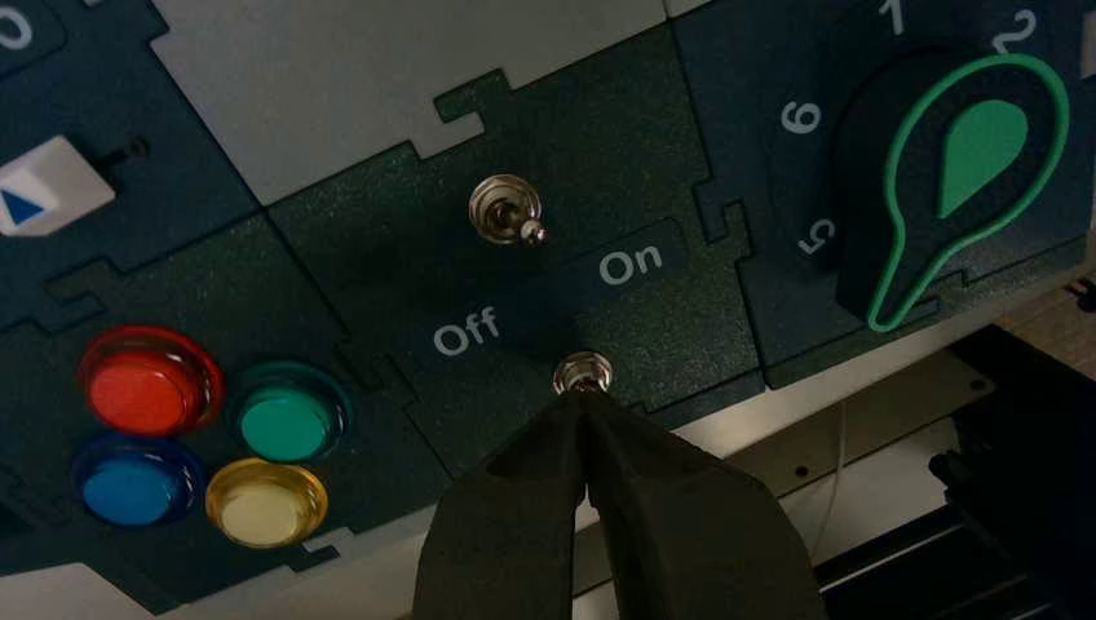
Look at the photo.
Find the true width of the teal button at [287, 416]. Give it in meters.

0.022 meters

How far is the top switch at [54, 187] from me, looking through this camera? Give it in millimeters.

107 millimeters

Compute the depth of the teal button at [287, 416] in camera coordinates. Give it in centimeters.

14.4 centimeters

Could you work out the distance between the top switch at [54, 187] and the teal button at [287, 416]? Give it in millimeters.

69 millimeters

